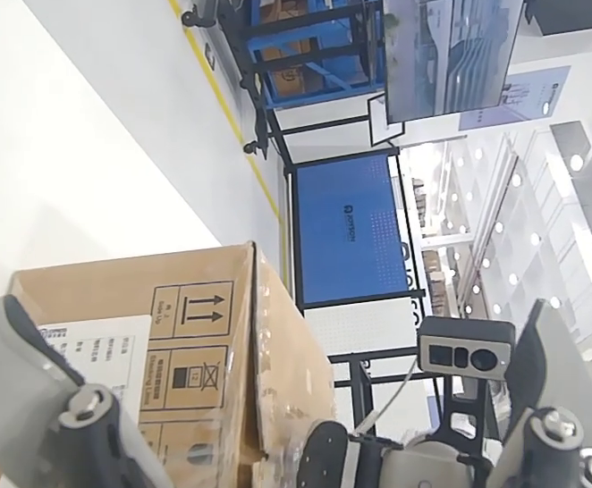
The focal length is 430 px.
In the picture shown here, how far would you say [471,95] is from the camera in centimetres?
293.0

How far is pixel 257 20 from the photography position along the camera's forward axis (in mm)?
3023

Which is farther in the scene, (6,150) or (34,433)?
(6,150)

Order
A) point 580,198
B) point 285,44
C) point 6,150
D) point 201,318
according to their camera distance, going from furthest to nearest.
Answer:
point 580,198 > point 285,44 > point 6,150 > point 201,318

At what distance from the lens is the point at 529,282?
552.9 centimetres

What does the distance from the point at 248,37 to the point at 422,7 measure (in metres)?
1.042

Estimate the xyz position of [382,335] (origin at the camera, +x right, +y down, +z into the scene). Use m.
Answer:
(0.685, 0.727, 3.331)

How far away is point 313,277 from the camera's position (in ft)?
12.221

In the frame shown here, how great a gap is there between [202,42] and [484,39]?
5.445 ft

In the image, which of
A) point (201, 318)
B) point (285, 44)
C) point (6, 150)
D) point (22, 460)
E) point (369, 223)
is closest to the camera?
point (22, 460)

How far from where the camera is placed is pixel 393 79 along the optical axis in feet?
9.196

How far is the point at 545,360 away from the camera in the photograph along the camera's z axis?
9.7 centimetres

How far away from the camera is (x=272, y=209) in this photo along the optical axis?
3.598m

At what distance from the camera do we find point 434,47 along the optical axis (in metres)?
2.625

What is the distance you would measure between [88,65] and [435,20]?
1910 mm

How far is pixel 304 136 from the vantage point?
12.808ft

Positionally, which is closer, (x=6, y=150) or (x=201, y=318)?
(x=201, y=318)

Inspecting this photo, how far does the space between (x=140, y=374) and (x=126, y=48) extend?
71.65 inches

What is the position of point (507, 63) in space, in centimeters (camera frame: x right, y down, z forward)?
(134.3, -115.4, 271.8)

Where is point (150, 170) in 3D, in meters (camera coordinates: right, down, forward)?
(-0.155, -0.078, 0.476)

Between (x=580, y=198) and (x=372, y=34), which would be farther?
(x=580, y=198)

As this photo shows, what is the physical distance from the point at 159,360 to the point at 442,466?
183 mm

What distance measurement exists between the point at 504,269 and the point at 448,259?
0.878 m
